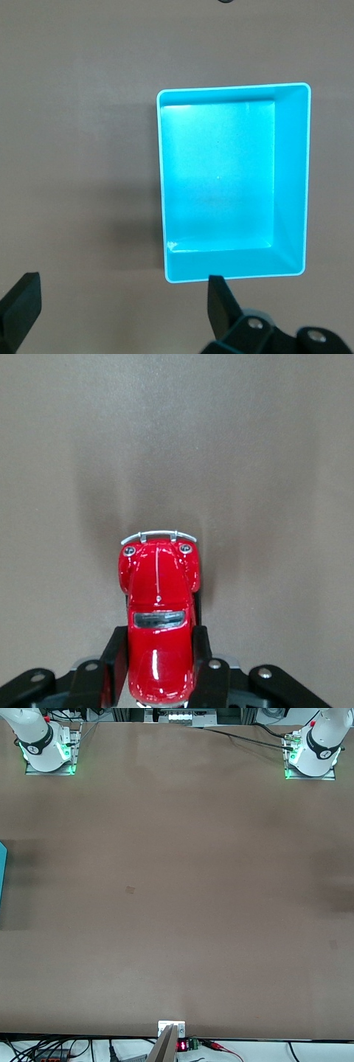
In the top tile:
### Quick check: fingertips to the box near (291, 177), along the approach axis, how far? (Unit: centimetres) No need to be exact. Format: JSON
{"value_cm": 34}

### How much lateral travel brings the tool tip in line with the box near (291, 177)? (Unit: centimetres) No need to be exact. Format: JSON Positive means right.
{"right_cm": 27}

